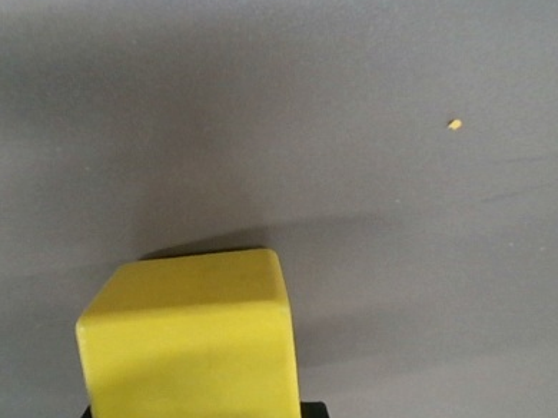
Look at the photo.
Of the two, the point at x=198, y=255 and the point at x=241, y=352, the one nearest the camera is the point at x=241, y=352.
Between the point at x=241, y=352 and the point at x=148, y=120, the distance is 0.073 m.
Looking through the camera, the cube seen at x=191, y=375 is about 0.118 m away.
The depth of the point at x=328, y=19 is 0.149 m.
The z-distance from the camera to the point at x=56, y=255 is 0.167 m.
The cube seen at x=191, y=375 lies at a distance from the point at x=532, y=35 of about 0.126 m.
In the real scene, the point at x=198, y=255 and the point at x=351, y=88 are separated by 0.065 m, point to point.
